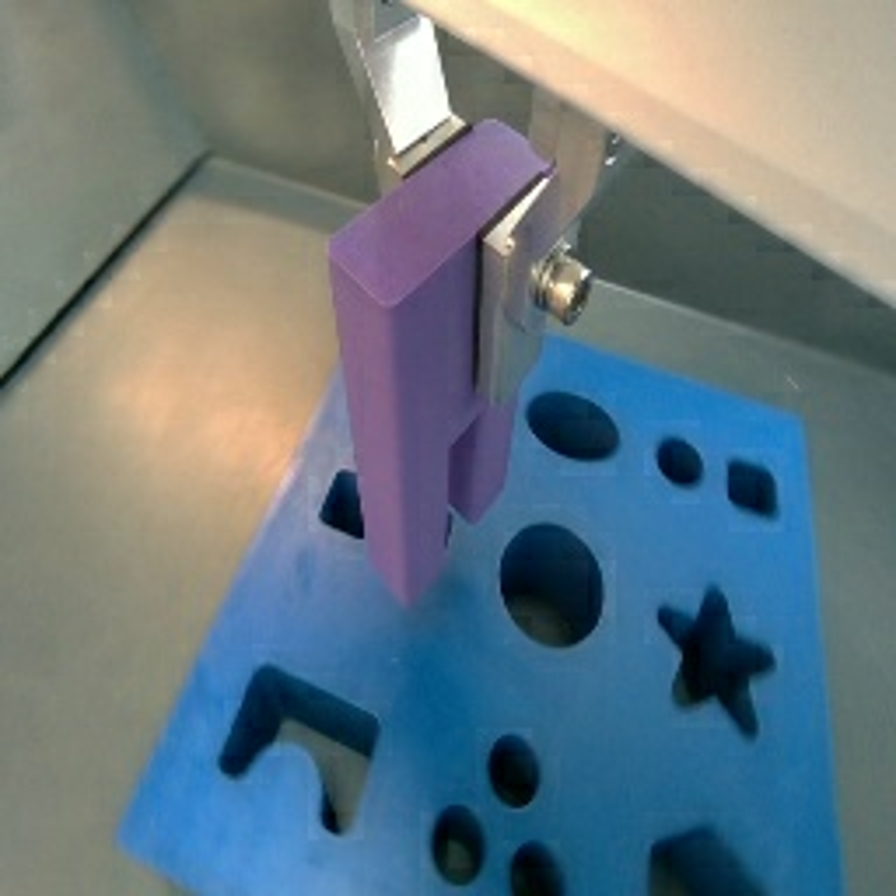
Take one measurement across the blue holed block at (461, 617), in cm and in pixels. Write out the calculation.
Actual size ≈ 23.9 cm
Endpoints: (222, 617), (817, 617)
Size in the image = 817 - 222 = 595 px
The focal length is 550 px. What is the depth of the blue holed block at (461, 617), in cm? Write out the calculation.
Depth = focal length * actual size / size in the image = 550 * 23.9 / 595 = 22.1 cm
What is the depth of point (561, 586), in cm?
25.6
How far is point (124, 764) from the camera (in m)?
0.231
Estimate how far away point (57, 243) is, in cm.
35.9
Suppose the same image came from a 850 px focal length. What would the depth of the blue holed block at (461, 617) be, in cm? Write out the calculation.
Depth = focal length * actual size / size in the image = 850 * 23.9 / 595 = 34.1 cm
